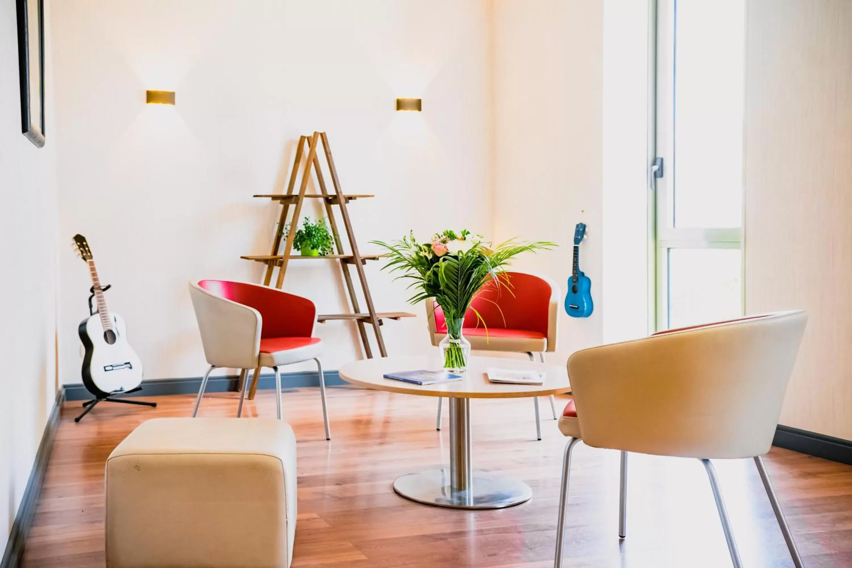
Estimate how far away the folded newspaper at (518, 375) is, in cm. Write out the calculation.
Edge pixels: (486, 374), (544, 378)
Real span ≈ 19.5 cm
Span in the image = √((544 − 486)² + (378 − 374)²) = 58 px
Focal length ≈ 850 px
Distance from the camera = focal length × real span / span in the image = 850 × 19.5 / 58 = 285.8 cm
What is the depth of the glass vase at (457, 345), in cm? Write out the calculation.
Edge pixels: (454, 319), (464, 372)
Real span ≈ 19.3 cm
Span in the image = √((464 − 454)² + (372 − 319)²) = 54 px
Distance from the camera = focal length × real span / span in the image = 850 × 19.3 / 54 = 303.8 cm
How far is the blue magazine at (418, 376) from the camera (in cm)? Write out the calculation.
Edge pixels: (383, 377), (462, 377)
Real span ≈ 27.0 cm
Span in the image = 462 − 383 = 79 px
Distance from the camera = focal length × real span / span in the image = 850 × 27.0 / 79 = 290.5 cm
